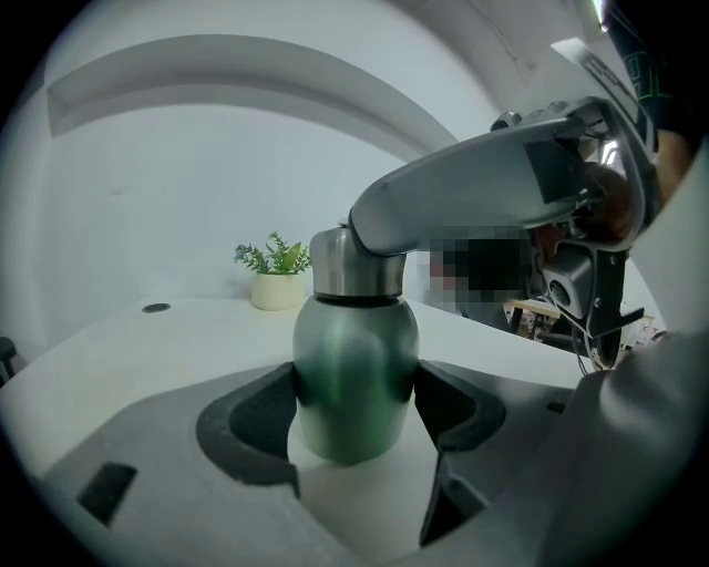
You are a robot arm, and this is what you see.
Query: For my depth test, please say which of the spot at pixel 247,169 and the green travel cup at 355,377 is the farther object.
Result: the spot at pixel 247,169
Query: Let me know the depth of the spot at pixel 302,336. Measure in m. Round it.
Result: approximately 0.07 m
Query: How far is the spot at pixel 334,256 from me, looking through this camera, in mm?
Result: approximately 68 mm
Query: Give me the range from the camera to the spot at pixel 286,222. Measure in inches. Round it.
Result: approximately 17 in
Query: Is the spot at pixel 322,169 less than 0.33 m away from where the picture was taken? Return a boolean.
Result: false
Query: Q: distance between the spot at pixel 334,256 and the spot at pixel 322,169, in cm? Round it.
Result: approximately 53 cm
